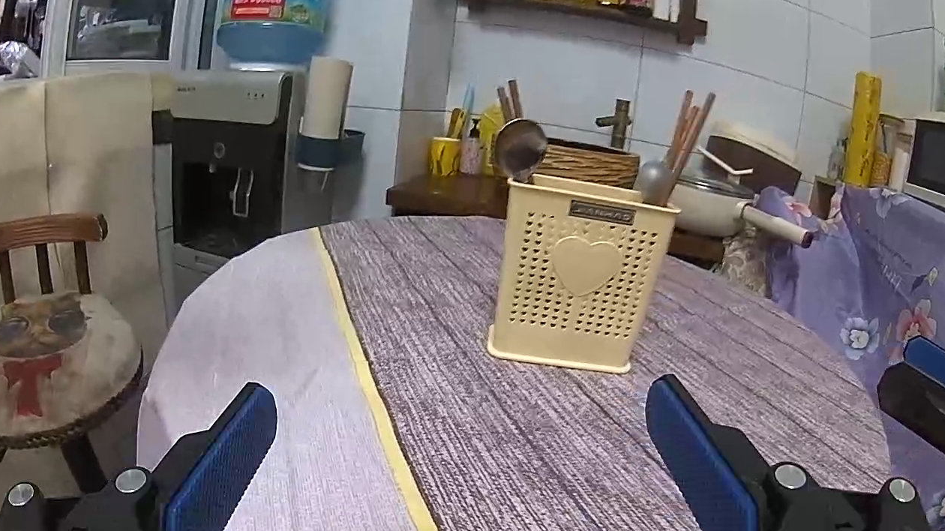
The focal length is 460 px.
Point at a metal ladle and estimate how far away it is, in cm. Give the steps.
Position in the image: (518, 151)
Edge pixels: (503, 171), (536, 123)
Span in the image = sqrt((536 - 503)**2 + (171 - 123)**2) = 58 px
Actual span ~ 4.6 cm
Depth = focal length * actual span / span in the image = 460 * 4.6 / 58 = 36.5 cm
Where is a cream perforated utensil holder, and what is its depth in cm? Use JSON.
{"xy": [585, 250], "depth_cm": 35.5}
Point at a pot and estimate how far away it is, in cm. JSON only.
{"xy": [714, 209], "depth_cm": 89.1}
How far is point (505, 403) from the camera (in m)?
0.33
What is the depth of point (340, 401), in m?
0.31
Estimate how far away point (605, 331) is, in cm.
37.9
